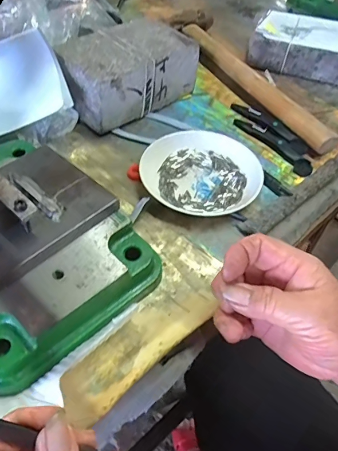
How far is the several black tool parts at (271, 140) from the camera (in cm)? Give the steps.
Edges: (231, 104), (312, 169)
Real size ~ 11.6 cm
Size in the image = sqrt((312 - 231)**2 + (169 - 104)**2) = 104 px
Focal length ~ 390 px
Distance = focal length * real size / size in the image = 390 * 11.6 / 104 = 43.5 cm
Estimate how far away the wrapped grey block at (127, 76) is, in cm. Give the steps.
Edges: (69, 90), (198, 44)
Real size ~ 16.1 cm
Size in the image = sqrt((198 - 69)**2 + (90 - 44)**2) = 137 px
Distance = focal length * real size / size in the image = 390 * 16.1 / 137 = 45.8 cm
